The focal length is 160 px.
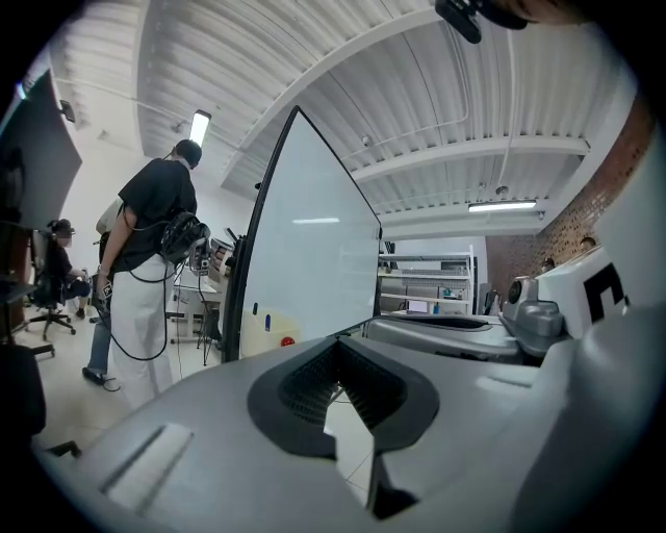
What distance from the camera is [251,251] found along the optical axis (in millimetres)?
360

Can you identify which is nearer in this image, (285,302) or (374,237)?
(285,302)

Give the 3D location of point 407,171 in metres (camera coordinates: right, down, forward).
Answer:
(1.140, -1.462, 2.108)

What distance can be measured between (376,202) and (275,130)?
233.4 centimetres

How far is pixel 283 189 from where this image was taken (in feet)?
1.441

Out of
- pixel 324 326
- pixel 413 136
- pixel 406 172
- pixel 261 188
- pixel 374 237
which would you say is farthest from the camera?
pixel 406 172

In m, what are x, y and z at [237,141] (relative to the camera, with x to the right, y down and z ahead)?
(-1.383, -1.780, 1.693)

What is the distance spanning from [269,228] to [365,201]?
86.9 centimetres

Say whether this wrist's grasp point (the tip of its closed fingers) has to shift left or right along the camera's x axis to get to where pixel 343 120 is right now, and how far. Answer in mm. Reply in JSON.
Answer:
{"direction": "right", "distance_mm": 104}

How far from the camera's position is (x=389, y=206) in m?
3.266

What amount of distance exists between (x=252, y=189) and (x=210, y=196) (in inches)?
36.37

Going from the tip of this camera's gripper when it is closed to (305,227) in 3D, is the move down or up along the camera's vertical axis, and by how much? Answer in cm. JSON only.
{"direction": "up", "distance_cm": 18.4}

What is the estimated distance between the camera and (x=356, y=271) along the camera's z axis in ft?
3.115

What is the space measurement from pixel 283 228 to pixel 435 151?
220.6cm

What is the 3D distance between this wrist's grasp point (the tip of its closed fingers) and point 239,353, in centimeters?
35.6

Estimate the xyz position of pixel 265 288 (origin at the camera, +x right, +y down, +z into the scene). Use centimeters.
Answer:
(-18.5, 6.5, 40.2)

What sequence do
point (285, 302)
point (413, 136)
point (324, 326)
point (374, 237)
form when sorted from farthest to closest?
1. point (413, 136)
2. point (374, 237)
3. point (324, 326)
4. point (285, 302)

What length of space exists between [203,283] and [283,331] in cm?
239.0

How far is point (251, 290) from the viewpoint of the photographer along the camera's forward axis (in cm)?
36.3

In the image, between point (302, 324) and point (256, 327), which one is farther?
point (302, 324)

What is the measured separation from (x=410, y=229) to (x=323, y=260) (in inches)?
137.27

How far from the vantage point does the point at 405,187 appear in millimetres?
2517

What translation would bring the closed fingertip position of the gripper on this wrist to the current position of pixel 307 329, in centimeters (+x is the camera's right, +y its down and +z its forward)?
(-10.7, 18.7, 44.4)

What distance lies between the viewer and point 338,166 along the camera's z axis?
2.392ft

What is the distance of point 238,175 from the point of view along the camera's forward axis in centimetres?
255.3

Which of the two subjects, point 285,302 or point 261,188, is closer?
point 261,188

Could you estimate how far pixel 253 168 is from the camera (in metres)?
2.398
